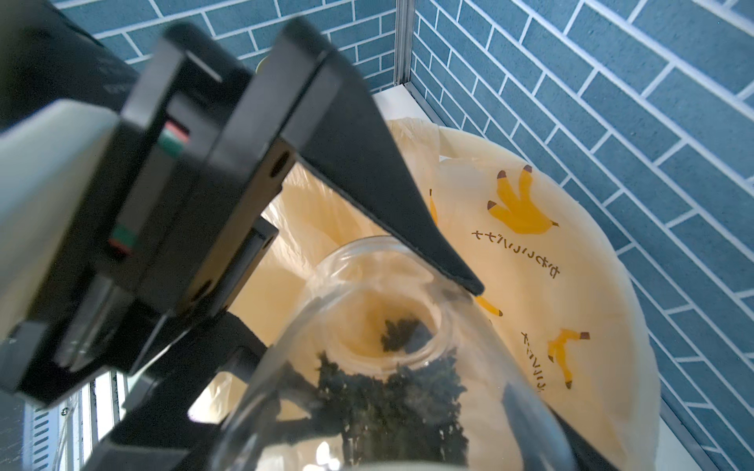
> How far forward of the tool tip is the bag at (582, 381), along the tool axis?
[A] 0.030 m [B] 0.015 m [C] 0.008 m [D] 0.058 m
D
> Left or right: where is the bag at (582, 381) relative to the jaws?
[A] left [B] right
B
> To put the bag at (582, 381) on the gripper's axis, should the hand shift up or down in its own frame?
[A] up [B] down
B
